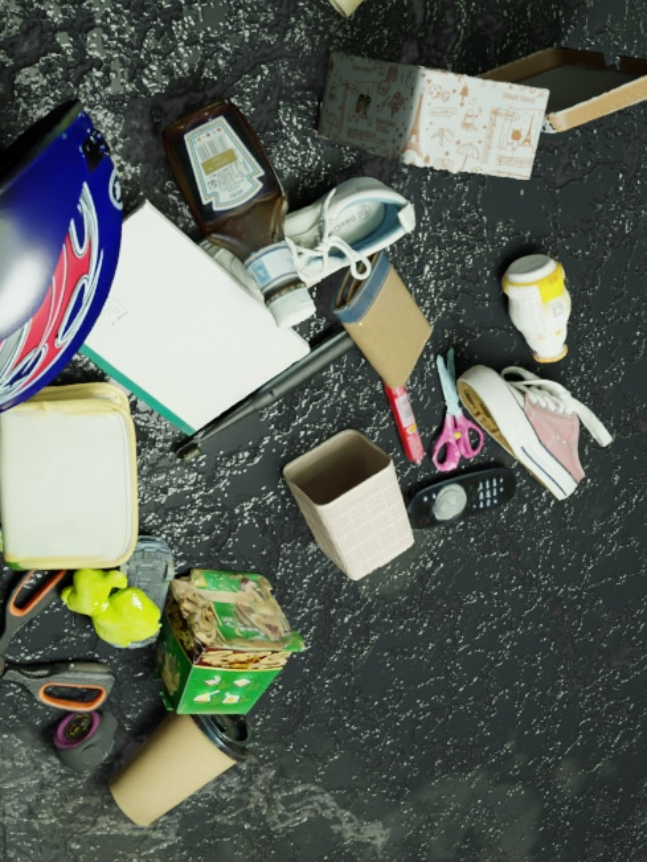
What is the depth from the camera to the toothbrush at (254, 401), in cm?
115.7
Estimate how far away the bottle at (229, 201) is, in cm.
101.5
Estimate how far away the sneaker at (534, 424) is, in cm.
126.1
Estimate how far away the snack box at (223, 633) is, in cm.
118.9
